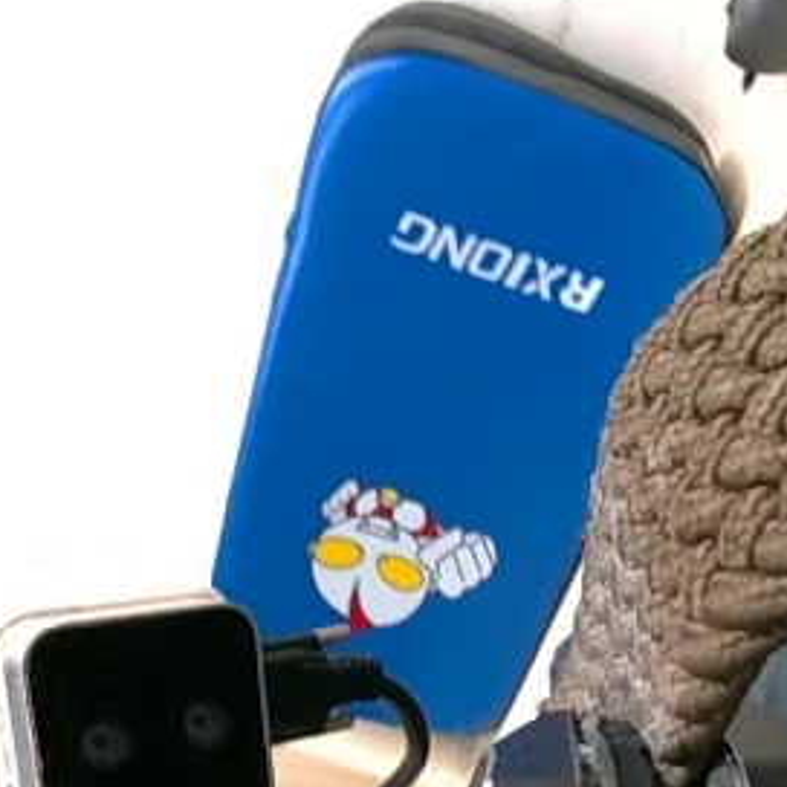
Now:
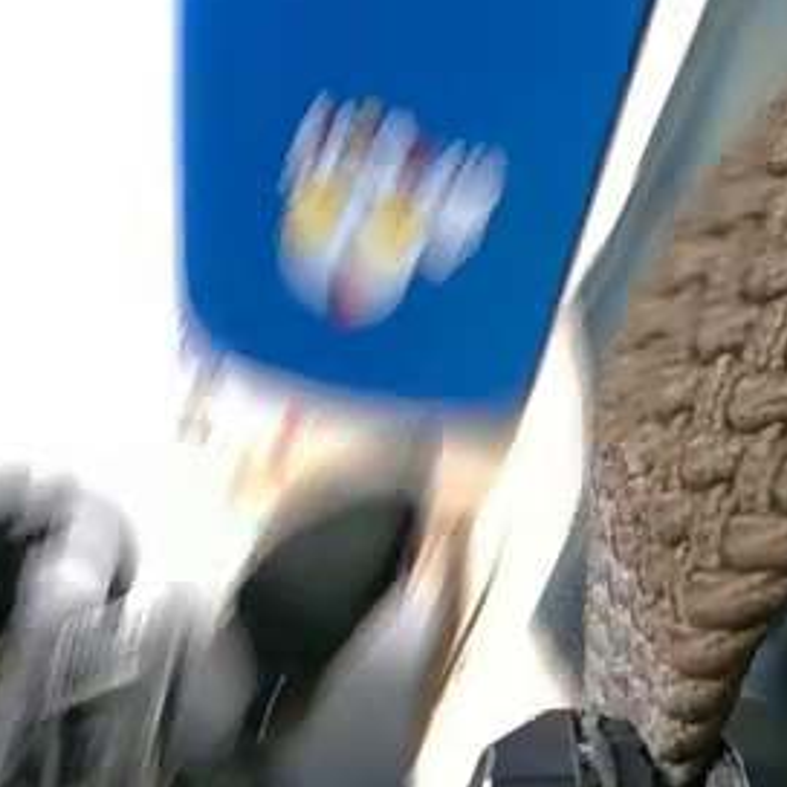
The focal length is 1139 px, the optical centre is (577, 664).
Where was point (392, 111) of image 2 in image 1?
[405, 502]
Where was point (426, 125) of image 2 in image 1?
[432, 514]
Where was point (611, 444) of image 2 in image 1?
on the gripper
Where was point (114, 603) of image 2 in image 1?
out of view
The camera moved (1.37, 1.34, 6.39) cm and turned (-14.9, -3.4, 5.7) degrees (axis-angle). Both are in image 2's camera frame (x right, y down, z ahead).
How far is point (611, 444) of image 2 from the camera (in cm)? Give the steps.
Same point in image 1: it moves with the camera, so can't triangulate
Estimated depth ≈ 8.0 cm
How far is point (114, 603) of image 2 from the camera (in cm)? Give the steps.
Same point in image 1: out of view, so can't triangulate
Estimated depth ≈ 23.6 cm
